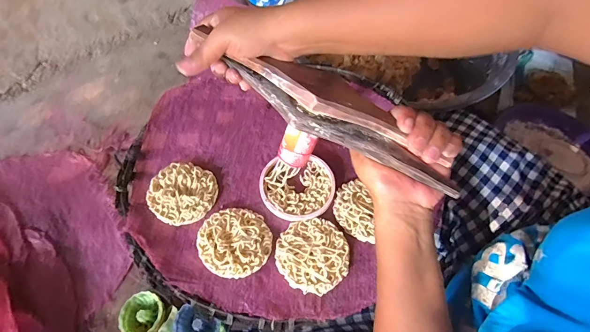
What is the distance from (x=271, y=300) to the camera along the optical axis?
35.5cm

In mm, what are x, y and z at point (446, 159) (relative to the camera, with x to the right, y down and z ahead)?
(133, -6, 311)

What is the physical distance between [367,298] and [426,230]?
92 millimetres

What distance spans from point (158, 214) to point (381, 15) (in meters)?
0.302

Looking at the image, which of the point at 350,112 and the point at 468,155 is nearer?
the point at 350,112

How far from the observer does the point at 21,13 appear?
66.5 cm

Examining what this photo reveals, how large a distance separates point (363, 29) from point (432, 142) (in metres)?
0.113

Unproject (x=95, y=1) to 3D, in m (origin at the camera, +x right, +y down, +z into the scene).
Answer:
(-0.409, -0.337, 0.724)

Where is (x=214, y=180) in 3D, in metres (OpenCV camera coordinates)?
(-0.096, 0.018, 0.420)

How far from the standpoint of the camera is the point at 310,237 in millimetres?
384

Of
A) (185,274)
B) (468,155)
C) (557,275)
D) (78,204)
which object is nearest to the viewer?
(557,275)

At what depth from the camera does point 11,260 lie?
560 mm

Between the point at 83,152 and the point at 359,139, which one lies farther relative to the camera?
the point at 83,152

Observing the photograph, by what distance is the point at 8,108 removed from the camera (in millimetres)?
734

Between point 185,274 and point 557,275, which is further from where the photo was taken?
point 185,274

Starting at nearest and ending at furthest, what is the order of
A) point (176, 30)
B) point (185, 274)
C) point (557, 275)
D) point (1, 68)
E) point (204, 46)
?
point (557, 275), point (204, 46), point (185, 274), point (1, 68), point (176, 30)

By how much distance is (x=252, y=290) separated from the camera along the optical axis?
1.178 feet

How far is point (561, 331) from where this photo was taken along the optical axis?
0.243 m

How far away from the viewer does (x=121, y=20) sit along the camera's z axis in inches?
30.93

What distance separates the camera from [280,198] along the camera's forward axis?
15.95 inches

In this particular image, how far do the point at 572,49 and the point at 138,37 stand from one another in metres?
0.839

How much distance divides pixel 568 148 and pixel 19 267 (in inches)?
39.63

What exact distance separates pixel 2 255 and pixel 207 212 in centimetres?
41.1
